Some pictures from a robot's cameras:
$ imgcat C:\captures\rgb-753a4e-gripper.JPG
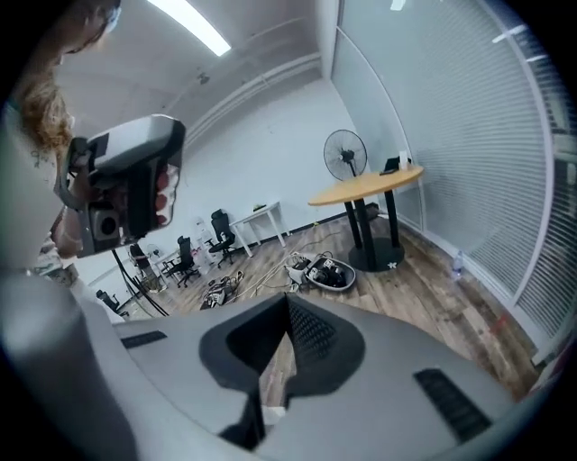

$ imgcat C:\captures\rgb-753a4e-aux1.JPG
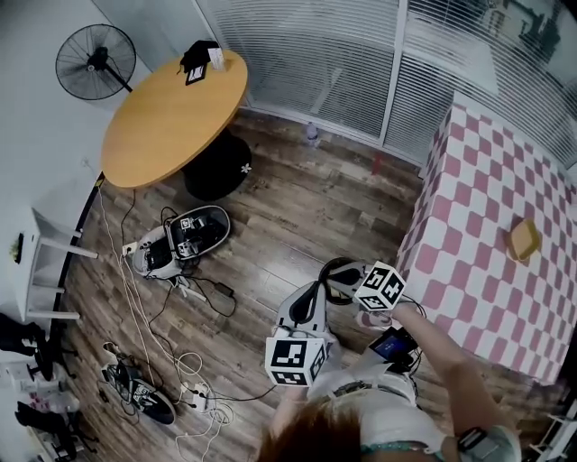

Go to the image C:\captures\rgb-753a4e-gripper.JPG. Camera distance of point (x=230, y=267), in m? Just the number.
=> 2.36
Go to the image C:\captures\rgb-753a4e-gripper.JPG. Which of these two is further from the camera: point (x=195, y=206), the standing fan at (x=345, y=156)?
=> point (x=195, y=206)
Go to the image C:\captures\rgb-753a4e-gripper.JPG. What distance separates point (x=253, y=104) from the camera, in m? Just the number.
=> 2.07
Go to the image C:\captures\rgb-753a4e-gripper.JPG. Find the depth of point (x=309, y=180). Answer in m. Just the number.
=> 2.42
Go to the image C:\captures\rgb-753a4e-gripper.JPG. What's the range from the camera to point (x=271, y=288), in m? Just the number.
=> 1.39
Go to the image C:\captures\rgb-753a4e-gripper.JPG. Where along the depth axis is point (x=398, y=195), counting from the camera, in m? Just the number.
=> 1.39
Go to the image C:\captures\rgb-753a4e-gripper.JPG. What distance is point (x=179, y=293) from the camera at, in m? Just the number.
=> 2.11
